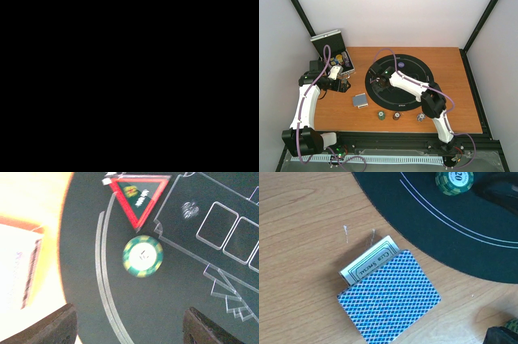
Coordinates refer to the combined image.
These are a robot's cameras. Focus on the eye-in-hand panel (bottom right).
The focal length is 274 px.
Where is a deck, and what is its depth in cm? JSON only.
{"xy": [390, 299], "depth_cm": 26.0}
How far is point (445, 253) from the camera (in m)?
0.319
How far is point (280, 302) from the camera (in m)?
0.274
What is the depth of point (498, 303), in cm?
32.6
